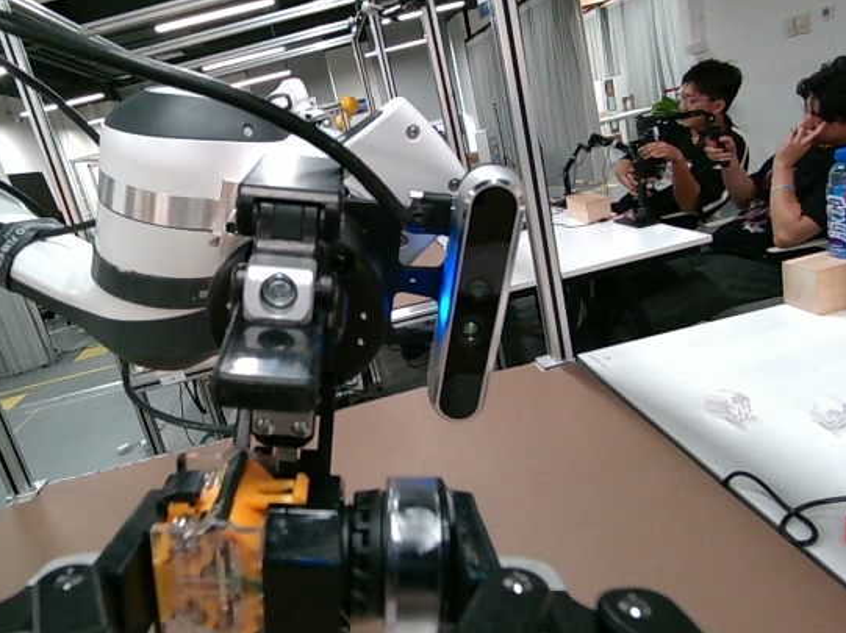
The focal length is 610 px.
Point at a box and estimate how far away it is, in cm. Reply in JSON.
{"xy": [817, 280], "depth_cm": 115.2}
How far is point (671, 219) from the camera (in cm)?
228.6
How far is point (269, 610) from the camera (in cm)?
12.7
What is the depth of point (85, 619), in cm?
10.2
